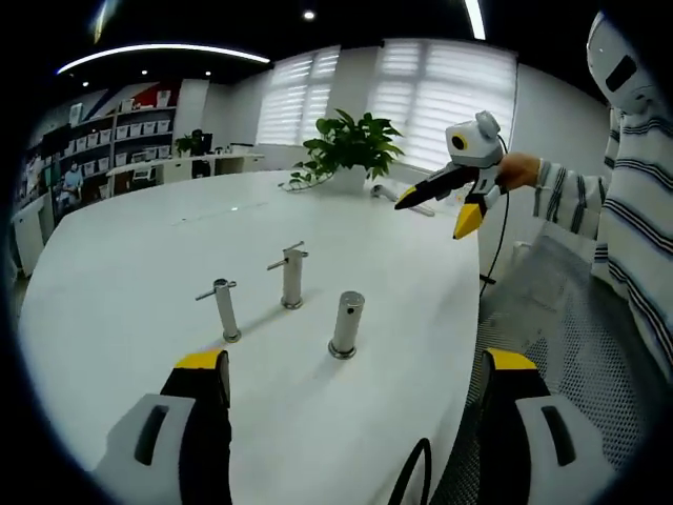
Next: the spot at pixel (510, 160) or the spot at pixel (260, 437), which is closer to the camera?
The spot at pixel (260, 437)
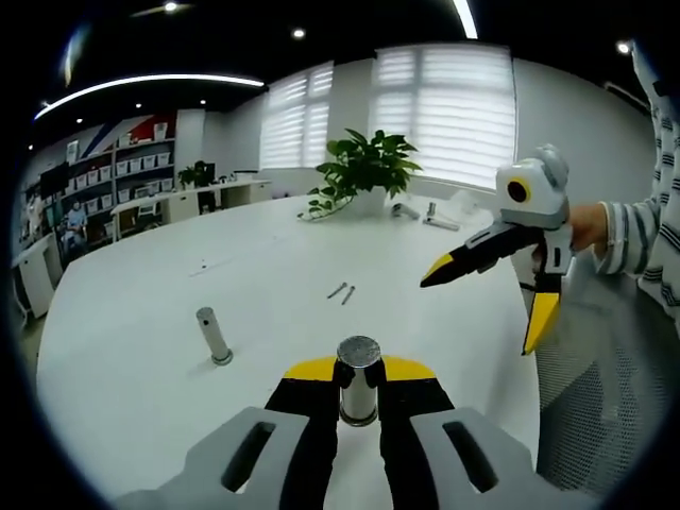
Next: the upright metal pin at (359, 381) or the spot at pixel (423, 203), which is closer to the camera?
The upright metal pin at (359, 381)
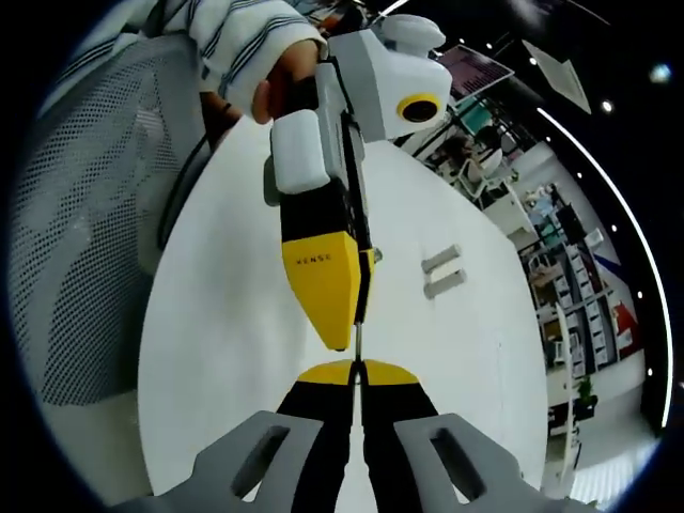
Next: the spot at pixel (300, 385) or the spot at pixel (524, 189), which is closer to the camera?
The spot at pixel (300, 385)
